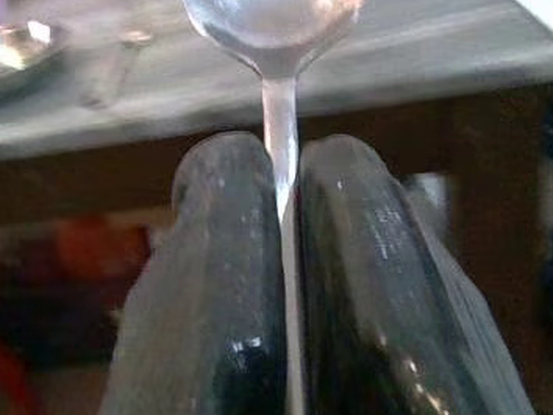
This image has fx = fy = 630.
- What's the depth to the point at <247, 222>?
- 2.8 in
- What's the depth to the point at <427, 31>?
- 16.5 in
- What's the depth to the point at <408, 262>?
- 2.6 in
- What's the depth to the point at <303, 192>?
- 3.3 in
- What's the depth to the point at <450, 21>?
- 16.9 in
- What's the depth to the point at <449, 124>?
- 15.6 in
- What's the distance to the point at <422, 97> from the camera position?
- 14.8 in
